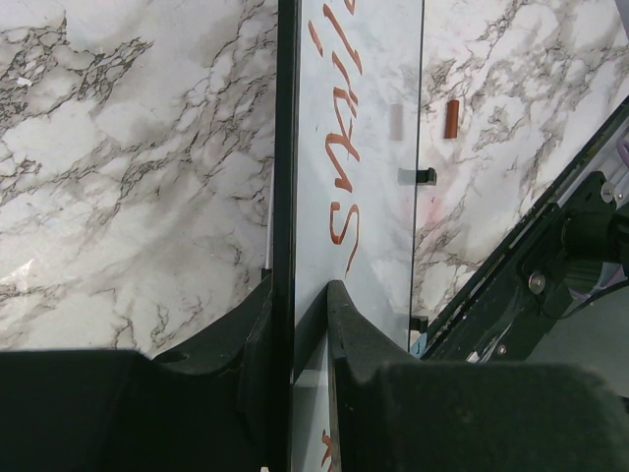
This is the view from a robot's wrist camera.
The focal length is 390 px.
### Please determine how far apart the spot at column 456, row 183 and the red marker cap near column 451, row 118 are. Report lengths in millimeters. Digits only.
71

### How far do you reckon the spot at column 476, row 174 is from the spot at column 288, row 148? Report lengths in millimeters. Digits only.
386

### Give me the depth of the red marker cap near column 451, row 118. Report lengths in millimeters. Digits only.
415

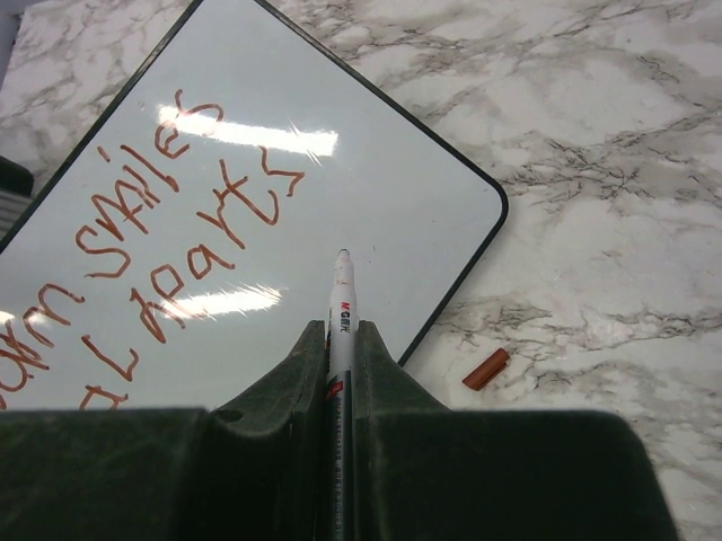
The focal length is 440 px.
### Please determine how far apart the words near column 204, row 215 and the board near column 373, row 214 are. Report lengths in millimeters. Digits only.
131

### How far do you reckon the spot at column 322, row 100 is from the white marker near column 342, row 310? Report lengths in millimeters. Digits only.
249

### Give me the depth of the board near column 373, row 214. Report lengths in millimeters. Digits only.
354

